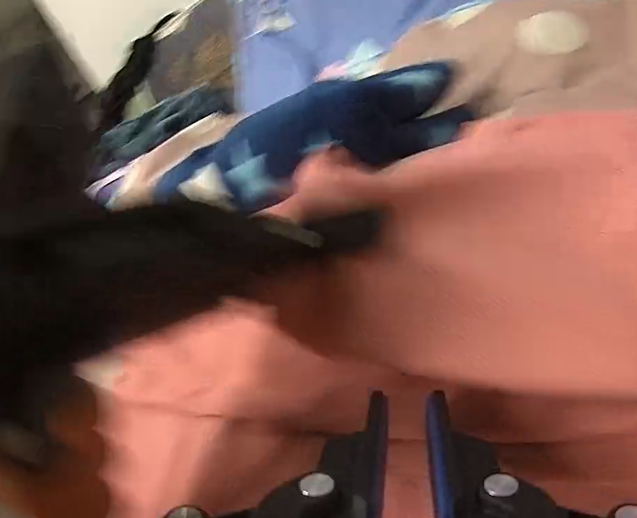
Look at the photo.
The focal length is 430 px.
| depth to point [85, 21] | 1.45 meters |
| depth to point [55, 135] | 0.13 meters |
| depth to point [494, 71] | 0.42 meters |
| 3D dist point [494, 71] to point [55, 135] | 0.44 meters |
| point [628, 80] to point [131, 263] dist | 0.44 meters |
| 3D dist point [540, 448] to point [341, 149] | 0.25 meters |
